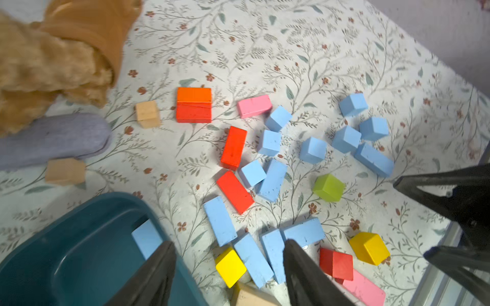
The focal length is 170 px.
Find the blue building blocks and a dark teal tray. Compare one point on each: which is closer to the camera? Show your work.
Blue building blocks: pixel (273, 180), depth ≈ 27.5 cm
Dark teal tray: pixel (79, 238), depth ≈ 22.4 cm
Compare the depths: 22.4 < 27.5
Answer: dark teal tray
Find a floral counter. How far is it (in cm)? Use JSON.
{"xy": [318, 53], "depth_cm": 37.7}
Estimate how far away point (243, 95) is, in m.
0.32
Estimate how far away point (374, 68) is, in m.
0.39
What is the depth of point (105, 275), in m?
0.22
